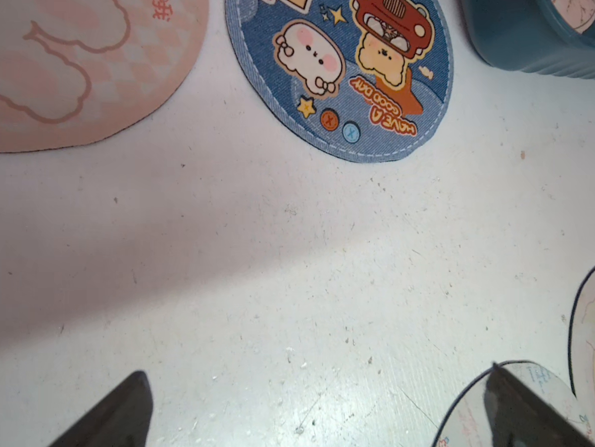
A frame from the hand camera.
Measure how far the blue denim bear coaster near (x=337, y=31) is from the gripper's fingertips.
21.4 cm
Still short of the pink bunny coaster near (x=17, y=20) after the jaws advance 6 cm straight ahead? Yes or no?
yes
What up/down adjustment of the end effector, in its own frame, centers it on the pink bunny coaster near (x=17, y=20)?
up: 8.5 cm
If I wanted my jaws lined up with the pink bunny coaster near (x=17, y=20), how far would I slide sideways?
left: 14.2 cm
